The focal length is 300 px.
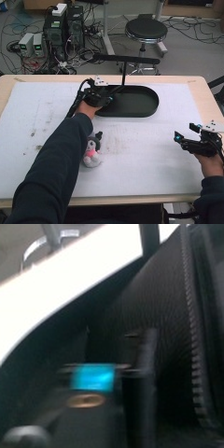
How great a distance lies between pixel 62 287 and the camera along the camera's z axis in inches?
10.49

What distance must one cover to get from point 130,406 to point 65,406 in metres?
0.020

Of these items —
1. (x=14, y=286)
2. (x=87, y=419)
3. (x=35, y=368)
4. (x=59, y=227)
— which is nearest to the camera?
(x=87, y=419)

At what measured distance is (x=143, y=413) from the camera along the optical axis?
8.4 centimetres

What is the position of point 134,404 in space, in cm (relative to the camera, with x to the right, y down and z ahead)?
(0.7, 1.9, 8.3)

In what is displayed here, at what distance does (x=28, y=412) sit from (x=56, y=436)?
12.6 cm

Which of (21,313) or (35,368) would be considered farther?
(21,313)

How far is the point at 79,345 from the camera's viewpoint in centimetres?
20.4

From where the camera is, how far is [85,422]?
66 millimetres

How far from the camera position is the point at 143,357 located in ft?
0.292

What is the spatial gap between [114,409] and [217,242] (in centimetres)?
21.1

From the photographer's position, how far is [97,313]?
20.7 centimetres

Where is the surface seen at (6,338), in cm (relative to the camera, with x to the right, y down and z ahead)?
(-7.3, 0.2, 23.1)

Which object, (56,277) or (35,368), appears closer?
(35,368)

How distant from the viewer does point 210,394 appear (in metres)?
0.089

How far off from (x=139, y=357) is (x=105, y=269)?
0.198 meters

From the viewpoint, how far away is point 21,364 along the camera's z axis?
18.0 cm

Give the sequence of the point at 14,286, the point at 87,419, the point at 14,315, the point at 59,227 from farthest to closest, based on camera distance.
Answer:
the point at 59,227
the point at 14,286
the point at 14,315
the point at 87,419

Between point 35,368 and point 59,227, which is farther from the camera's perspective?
point 59,227

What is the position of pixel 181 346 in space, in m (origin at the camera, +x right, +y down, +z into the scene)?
(0.022, 0.003, 0.096)

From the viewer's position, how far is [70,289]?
0.264 metres

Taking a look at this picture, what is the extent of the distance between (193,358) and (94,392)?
33 mm
